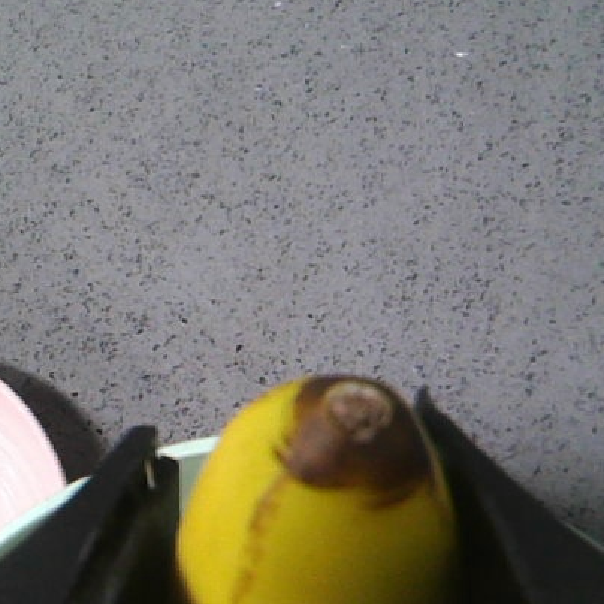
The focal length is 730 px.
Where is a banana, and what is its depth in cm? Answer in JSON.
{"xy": [319, 528], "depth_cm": 7.7}
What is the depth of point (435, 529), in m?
0.081
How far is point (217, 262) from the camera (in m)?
0.300
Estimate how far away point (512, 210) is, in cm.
28.5
